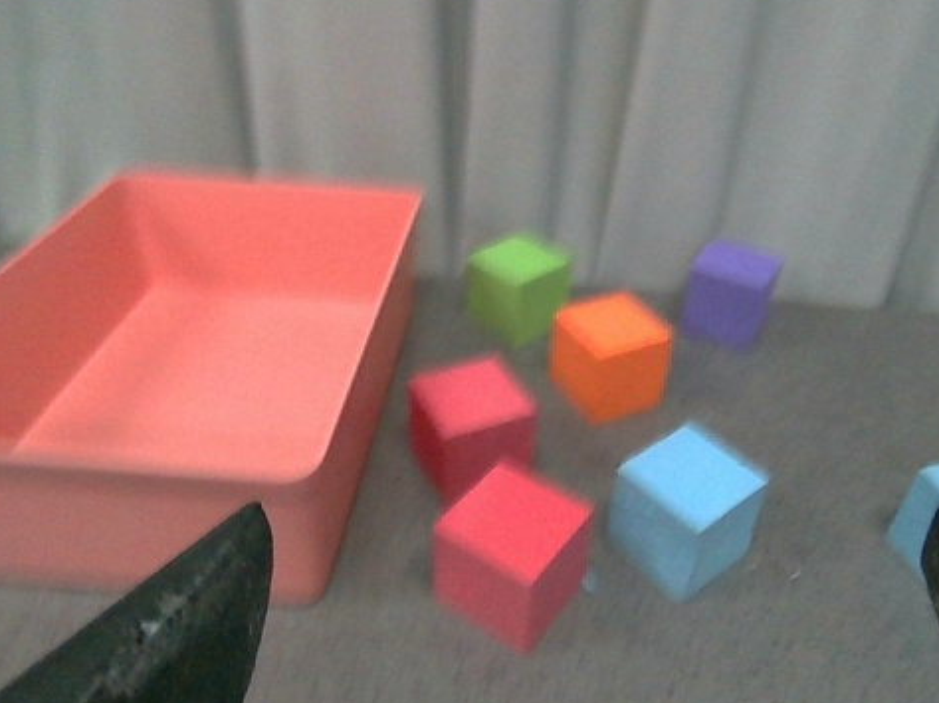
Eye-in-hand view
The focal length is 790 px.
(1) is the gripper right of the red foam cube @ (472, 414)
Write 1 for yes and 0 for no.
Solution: 1
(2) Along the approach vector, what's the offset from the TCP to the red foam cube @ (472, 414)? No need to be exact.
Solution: 30 cm
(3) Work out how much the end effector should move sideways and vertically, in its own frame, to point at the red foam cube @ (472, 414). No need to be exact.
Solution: left 3 cm / down 19 cm
